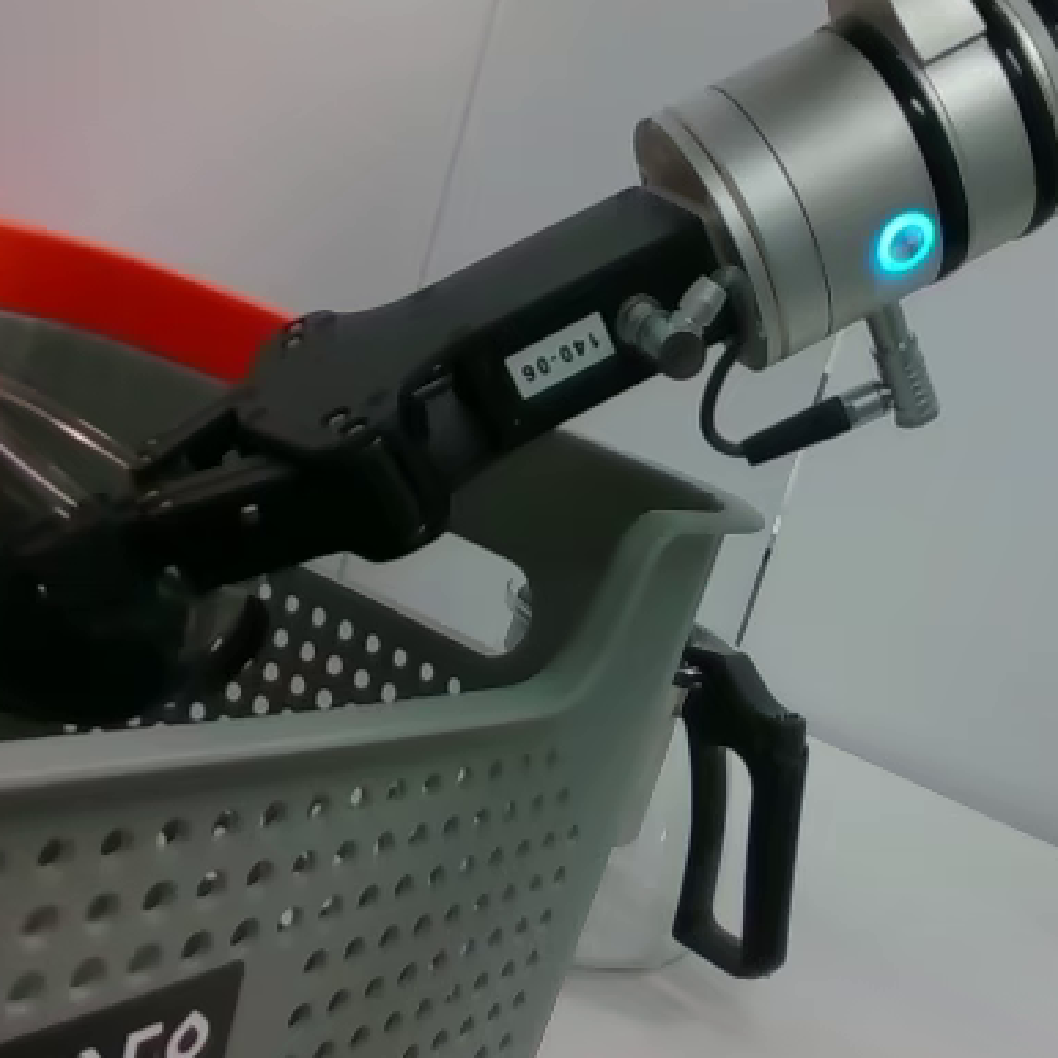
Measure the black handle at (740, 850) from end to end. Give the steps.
Real size ~ 10.9 cm
Endpoints: (736, 977), (748, 659)
Size in the image = sqrt((748 - 736)**2 + (977 - 659)**2) = 318 px
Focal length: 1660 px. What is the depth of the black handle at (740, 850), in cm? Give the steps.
Depth = focal length * real size / size in the image = 1660 * 10.9 / 318 = 56.9 cm
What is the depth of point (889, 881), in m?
0.78
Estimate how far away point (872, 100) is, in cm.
35.6
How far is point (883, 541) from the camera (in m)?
0.97
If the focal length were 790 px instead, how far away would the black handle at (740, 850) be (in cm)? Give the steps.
Depth = focal length * real size / size in the image = 790 * 10.9 / 318 = 27.1 cm
